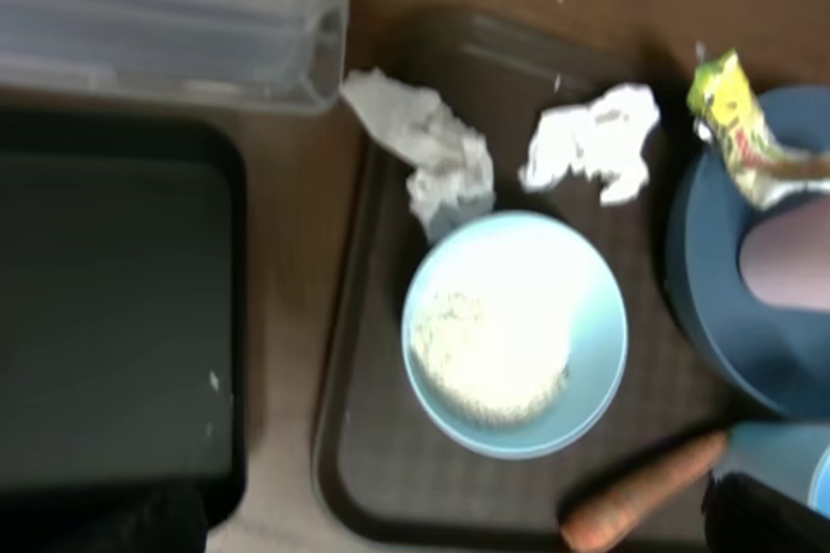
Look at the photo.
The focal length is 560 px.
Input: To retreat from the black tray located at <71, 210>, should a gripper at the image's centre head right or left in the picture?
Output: right
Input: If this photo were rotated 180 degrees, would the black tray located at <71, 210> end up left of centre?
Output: no
